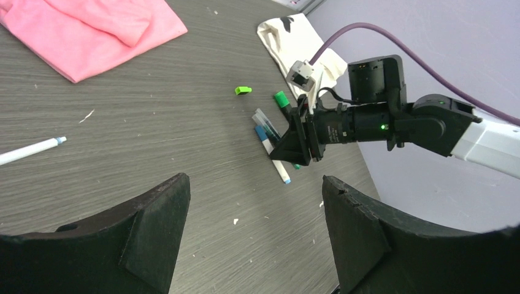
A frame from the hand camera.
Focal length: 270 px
[request] Imagine wiping the image blank with a sideways stroke beginning at the left border. Does the white-bodied pen @ (13, 155) vanish ahead of the centre point?
[reply] Yes
[request] From the camera's view, can you rule out the blue cap @ (259, 128) being to the left of the white-bodied pen @ (13, 155)?
[reply] Yes
